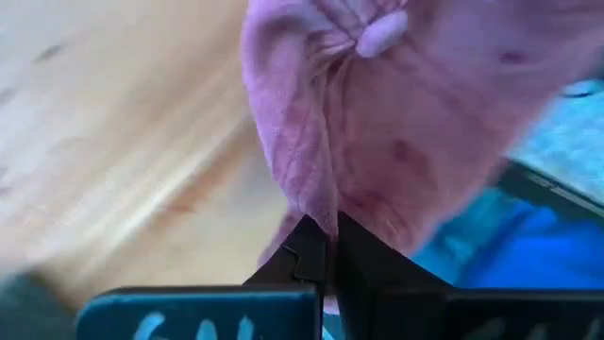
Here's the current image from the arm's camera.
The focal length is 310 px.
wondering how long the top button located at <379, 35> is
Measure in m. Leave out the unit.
0.025
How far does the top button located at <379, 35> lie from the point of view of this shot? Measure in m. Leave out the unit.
0.125
